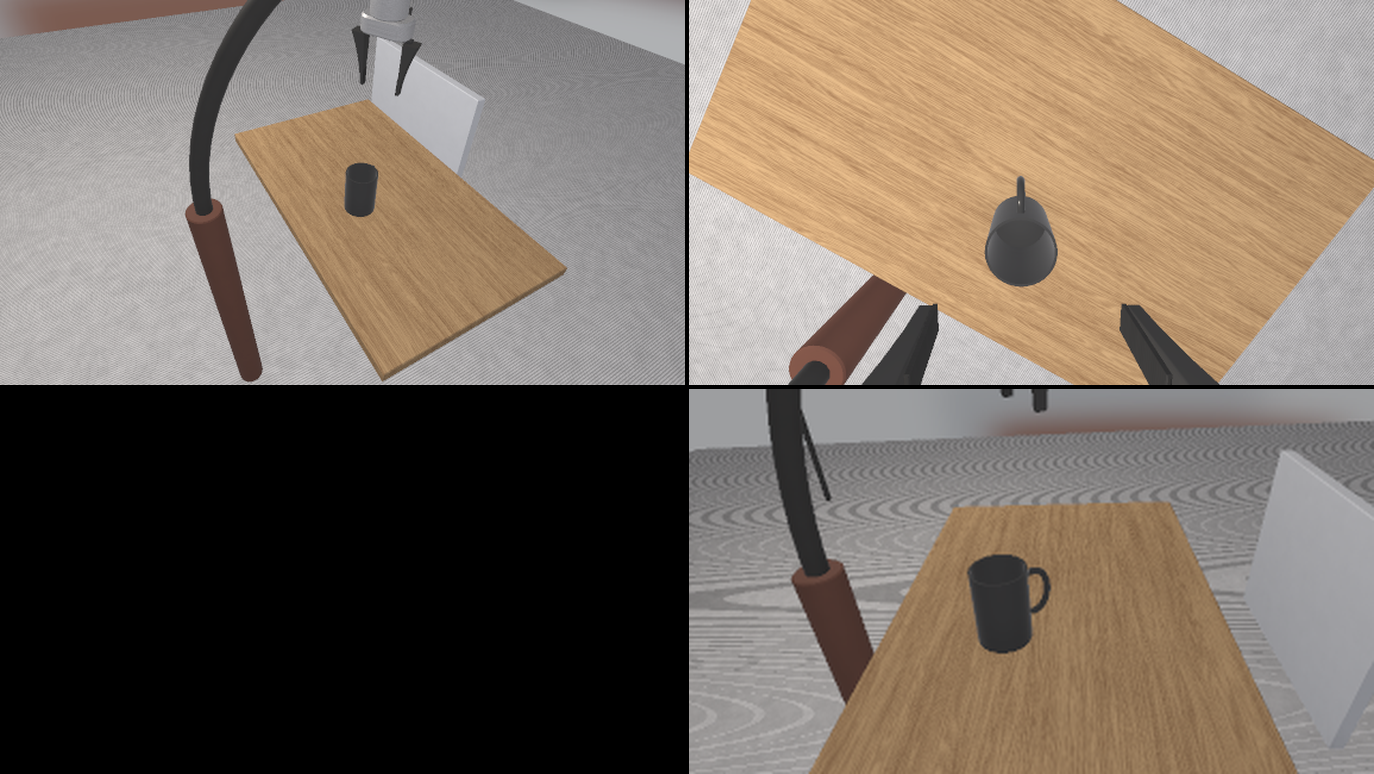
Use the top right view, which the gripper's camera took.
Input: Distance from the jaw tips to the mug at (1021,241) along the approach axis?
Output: Around 30.4 centimeters
